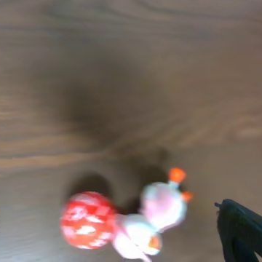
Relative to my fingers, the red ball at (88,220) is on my left.
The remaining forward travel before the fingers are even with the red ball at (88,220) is five inches.
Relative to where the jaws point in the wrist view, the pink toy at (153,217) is six inches down.
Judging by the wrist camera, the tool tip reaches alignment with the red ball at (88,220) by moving down.
